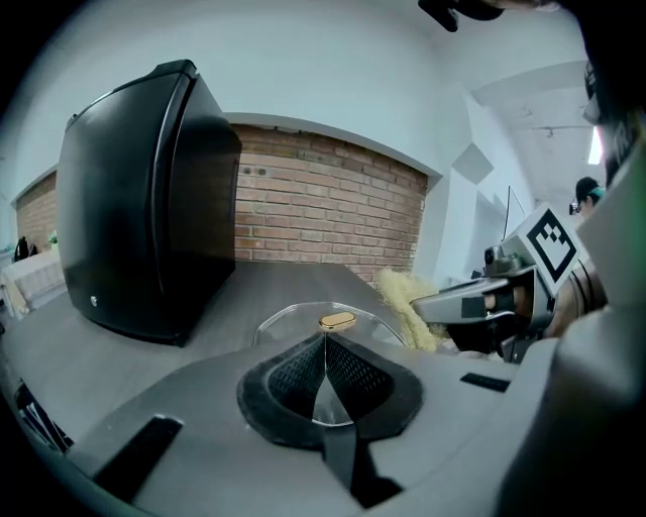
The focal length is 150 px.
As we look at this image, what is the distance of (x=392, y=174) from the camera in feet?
2.717

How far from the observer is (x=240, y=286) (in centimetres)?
46.8

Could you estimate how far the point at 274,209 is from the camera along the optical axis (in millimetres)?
713

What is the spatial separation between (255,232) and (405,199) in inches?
36.57

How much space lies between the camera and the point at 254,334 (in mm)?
280

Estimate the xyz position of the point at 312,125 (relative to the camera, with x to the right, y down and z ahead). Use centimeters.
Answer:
(-4.8, -58.8, 55.3)

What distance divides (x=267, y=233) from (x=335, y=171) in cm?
48.2

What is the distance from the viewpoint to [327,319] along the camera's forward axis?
0.261 meters

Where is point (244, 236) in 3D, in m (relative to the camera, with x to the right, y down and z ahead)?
(-0.390, -0.104, 0.706)

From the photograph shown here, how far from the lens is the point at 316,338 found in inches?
3.80

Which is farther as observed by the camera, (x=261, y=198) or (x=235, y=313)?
(x=261, y=198)

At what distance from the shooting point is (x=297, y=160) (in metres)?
0.679

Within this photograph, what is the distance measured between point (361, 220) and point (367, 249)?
18.4 centimetres

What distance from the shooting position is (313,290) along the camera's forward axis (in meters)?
0.517

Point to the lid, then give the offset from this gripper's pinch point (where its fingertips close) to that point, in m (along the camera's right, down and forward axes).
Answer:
[293,318], offset (-0.080, 0.094, 0.240)

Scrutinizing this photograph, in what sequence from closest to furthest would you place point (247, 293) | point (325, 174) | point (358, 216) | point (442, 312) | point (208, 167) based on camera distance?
point (442, 312)
point (208, 167)
point (247, 293)
point (325, 174)
point (358, 216)

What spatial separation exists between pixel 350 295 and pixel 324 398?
357 millimetres

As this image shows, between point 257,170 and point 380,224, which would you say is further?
point 380,224
